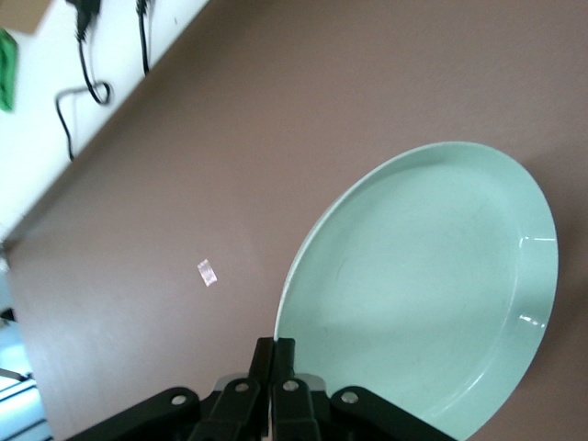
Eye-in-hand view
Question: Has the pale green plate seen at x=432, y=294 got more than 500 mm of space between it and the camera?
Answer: no

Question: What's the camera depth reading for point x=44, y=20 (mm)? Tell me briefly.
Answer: Approximately 578 mm.

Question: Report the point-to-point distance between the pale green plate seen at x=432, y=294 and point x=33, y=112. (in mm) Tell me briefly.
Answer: Around 749 mm, point to point.

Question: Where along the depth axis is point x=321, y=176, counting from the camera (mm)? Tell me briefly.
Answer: About 352 mm.

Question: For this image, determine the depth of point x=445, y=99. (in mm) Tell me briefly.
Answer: Around 284 mm.

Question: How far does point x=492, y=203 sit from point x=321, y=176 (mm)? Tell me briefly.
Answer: approx 184 mm

